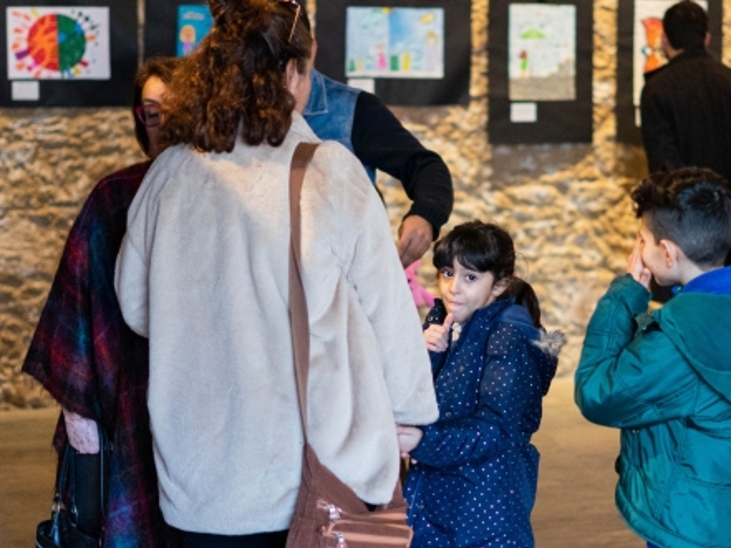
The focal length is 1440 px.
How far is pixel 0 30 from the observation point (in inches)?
270

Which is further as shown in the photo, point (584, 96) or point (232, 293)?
point (584, 96)

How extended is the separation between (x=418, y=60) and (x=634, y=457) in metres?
4.15

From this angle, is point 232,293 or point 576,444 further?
point 576,444

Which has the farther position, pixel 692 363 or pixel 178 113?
pixel 692 363

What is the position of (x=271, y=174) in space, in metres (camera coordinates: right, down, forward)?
(-0.17, -0.18, 2.54)

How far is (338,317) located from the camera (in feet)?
8.29

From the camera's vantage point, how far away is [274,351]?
100 inches

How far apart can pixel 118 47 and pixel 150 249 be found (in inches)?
177

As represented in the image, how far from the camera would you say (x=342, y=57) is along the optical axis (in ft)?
23.4

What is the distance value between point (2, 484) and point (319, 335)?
3.65 m

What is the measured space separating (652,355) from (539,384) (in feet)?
1.12

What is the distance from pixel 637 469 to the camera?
3357 millimetres

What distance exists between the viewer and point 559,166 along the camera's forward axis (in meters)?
7.46

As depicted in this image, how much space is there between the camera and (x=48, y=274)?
7.08 meters

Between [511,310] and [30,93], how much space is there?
412cm

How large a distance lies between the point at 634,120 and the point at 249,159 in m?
5.15

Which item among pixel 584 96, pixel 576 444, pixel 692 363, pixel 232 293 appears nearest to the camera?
pixel 232 293

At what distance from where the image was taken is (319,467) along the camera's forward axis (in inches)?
99.2

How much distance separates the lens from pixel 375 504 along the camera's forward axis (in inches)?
102

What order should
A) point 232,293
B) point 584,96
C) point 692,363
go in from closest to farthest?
point 232,293, point 692,363, point 584,96

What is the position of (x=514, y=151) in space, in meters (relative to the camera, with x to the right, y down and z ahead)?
(0.78, -0.64, 7.43)

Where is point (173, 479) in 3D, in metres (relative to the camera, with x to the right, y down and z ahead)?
(-0.35, 0.37, 2.61)
